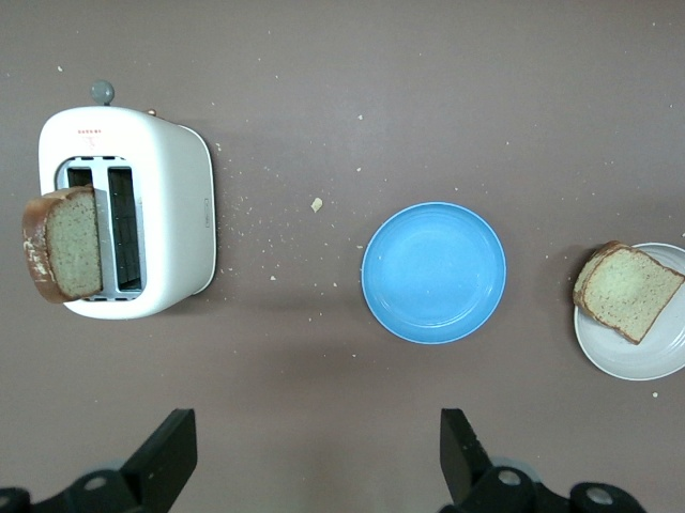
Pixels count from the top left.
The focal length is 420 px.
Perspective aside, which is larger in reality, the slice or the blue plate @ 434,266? the blue plate
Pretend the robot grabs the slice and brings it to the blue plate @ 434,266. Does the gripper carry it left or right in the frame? right
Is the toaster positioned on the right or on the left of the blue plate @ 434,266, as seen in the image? left
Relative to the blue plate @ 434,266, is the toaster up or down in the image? up
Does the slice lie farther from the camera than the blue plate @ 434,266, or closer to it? closer
